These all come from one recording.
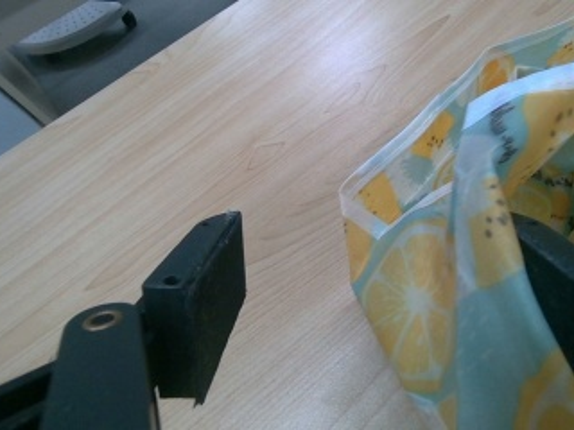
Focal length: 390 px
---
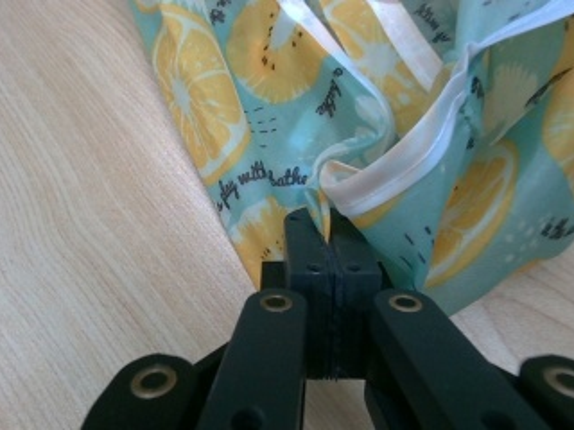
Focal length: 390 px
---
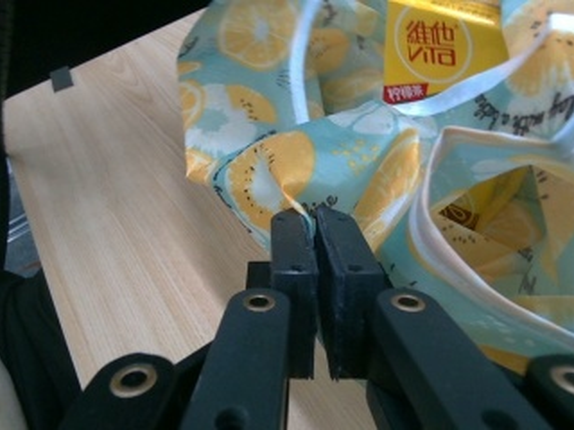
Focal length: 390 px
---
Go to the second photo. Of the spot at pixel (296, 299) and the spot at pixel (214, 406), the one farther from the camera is the spot at pixel (296, 299).
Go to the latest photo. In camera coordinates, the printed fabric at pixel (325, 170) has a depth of 119mm.
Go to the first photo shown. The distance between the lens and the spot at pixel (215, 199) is 262mm.
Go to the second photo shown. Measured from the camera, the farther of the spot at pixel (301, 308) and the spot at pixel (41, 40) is the spot at pixel (41, 40).
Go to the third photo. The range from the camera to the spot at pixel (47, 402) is 260mm.
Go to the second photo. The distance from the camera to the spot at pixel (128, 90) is 150mm.
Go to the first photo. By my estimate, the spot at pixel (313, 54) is 313mm from the camera.
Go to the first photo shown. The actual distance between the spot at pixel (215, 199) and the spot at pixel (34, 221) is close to 141mm.
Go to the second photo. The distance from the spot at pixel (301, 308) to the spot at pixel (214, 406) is 25mm.
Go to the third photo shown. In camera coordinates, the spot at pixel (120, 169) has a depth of 290mm.
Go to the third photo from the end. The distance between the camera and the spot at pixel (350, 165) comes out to 245mm.
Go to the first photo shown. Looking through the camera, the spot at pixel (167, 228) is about 261mm away.
